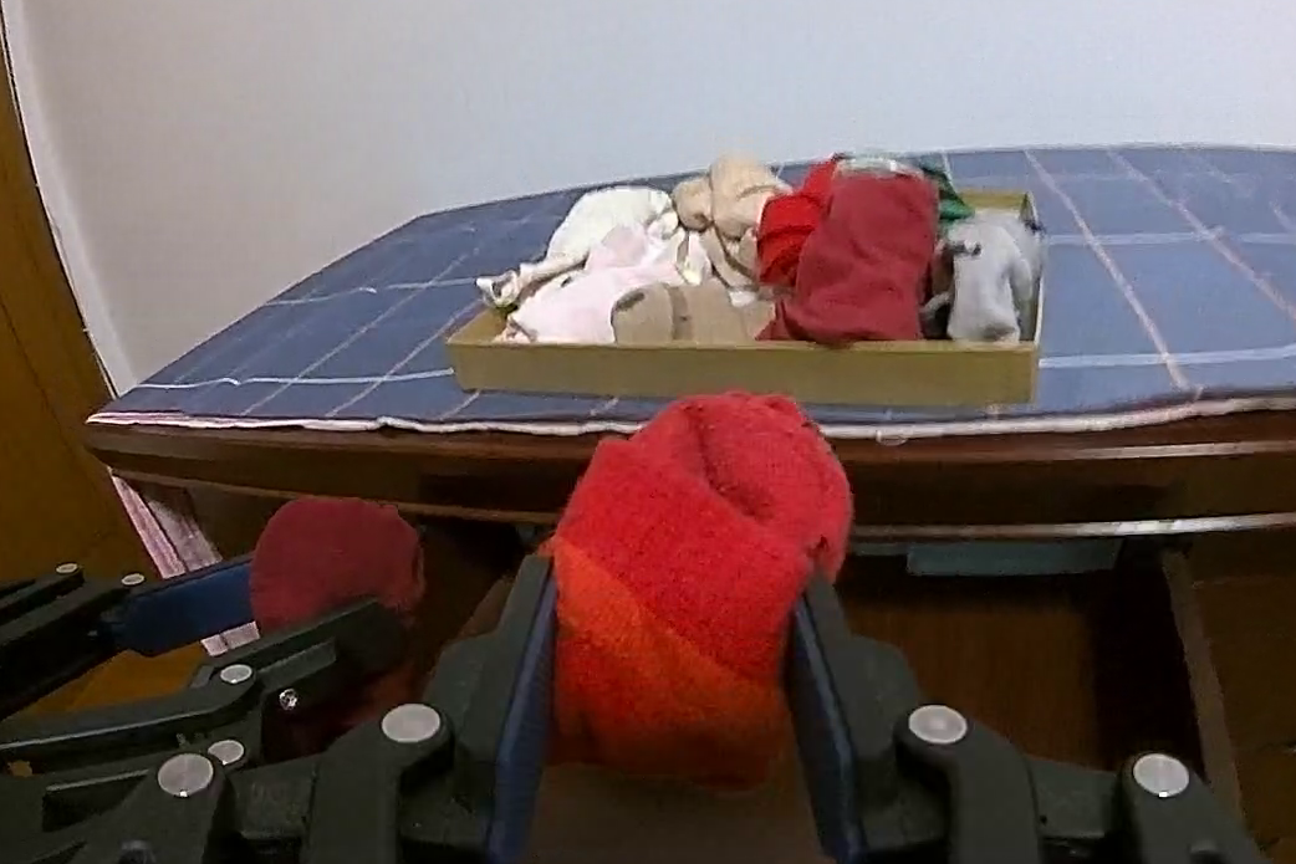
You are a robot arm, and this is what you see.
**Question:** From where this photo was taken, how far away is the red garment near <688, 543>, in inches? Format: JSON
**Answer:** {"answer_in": 4.2}

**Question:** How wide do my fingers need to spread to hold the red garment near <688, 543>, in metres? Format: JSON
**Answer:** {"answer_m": 0.035}

